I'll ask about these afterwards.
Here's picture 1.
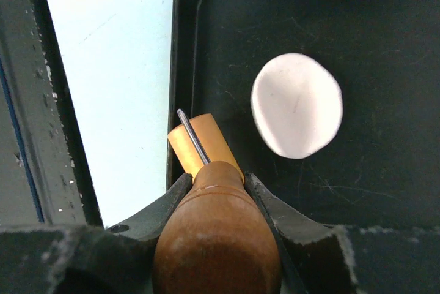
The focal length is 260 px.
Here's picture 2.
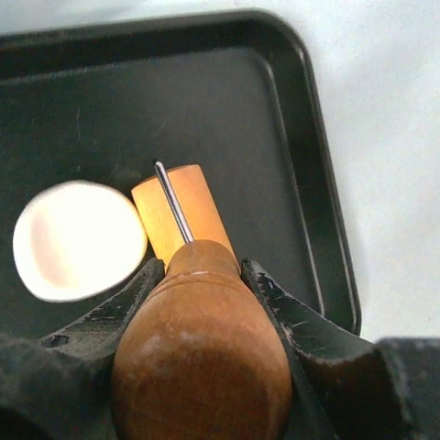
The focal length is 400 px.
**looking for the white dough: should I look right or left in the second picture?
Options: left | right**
left

